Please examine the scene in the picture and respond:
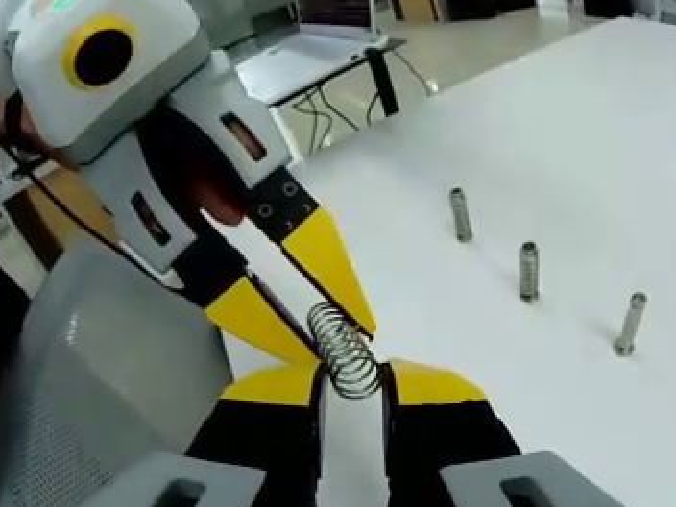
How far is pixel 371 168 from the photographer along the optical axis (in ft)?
1.870

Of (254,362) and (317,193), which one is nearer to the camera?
(254,362)

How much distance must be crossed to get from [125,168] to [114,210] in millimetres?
18

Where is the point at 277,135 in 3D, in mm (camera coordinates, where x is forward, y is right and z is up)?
(151, -23, 45)

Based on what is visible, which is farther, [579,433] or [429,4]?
[429,4]

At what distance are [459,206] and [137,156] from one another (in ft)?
0.965

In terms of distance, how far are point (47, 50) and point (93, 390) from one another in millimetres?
258

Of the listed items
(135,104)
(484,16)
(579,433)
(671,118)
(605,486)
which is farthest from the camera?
(484,16)

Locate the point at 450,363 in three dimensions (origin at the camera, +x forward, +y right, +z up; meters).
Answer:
(0.298, 0.085, -0.087)

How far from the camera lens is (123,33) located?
107mm

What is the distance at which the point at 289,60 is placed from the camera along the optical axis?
65.4 centimetres

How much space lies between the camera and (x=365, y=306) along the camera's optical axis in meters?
0.143

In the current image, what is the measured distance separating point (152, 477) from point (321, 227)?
0.102m

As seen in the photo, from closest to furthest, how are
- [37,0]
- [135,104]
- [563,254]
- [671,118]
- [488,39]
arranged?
[37,0] < [135,104] < [563,254] < [671,118] < [488,39]

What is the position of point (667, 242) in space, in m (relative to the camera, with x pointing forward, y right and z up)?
(0.287, 0.303, -0.005)

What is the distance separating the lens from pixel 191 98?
0.151 metres

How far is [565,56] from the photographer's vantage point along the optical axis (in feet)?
2.242

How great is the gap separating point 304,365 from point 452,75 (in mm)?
3225

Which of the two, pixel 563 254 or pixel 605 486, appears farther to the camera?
pixel 563 254

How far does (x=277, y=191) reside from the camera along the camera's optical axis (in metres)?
0.146

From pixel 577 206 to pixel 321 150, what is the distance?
1.403ft

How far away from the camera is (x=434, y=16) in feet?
14.265

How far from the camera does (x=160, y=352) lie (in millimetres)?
349
